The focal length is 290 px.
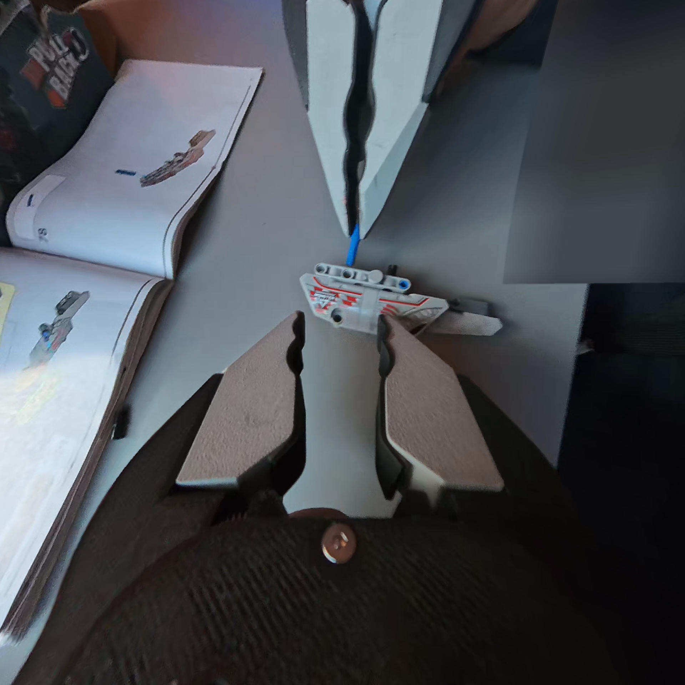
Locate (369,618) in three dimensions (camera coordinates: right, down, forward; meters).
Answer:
(0.004, 0.040, 0.042)

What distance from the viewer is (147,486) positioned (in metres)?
0.062

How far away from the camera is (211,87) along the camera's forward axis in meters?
0.235

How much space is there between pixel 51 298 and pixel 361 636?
236mm

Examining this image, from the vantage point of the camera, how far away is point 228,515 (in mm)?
61

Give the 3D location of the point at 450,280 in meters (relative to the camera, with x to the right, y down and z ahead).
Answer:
(0.066, -0.038, 0.175)

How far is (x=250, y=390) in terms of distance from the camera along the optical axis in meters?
0.087

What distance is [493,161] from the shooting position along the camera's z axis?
19.5cm

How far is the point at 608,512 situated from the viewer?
128mm

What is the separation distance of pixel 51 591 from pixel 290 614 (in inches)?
7.68

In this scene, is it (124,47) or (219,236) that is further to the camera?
(124,47)

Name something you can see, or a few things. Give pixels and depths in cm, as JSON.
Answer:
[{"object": "lego box", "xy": [48, 74], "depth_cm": 20.1}, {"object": "grey lego assembly", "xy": [370, 296], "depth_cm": 16.0}, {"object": "blue pin", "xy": [352, 248], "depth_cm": 16.7}, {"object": "open instruction booklet", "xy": [122, 178], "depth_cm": 20.8}]

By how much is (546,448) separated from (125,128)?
367 millimetres

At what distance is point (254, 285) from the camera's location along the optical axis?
0.607ft

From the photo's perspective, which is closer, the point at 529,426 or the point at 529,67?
the point at 529,426

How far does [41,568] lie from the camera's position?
5.69 inches

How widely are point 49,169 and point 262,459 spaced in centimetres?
29.1
